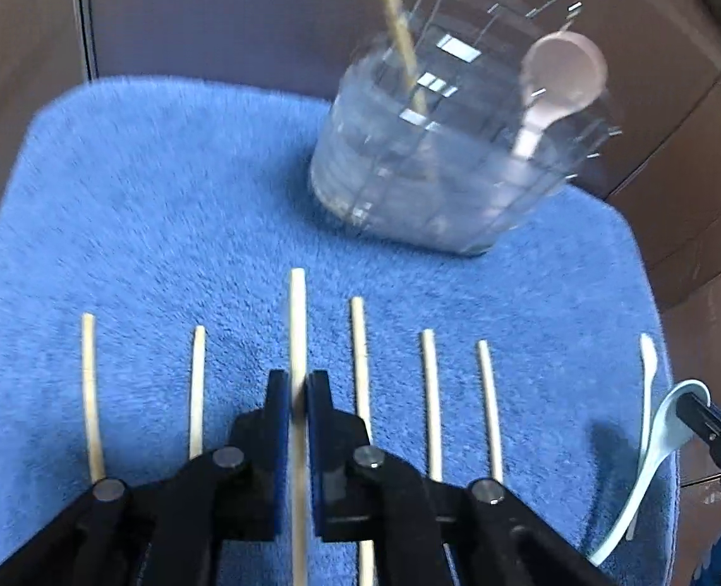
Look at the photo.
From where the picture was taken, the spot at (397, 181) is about 21.4 cm away.
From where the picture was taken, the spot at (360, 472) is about 7.4 cm away.
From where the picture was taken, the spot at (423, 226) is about 24.5 cm away.
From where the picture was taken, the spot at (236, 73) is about 26.9 cm away.
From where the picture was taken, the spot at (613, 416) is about 25.1 cm away.
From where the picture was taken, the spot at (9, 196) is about 16.2 cm away.
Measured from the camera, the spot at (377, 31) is 24.7 cm away.
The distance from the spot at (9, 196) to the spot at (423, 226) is 27.0 cm.
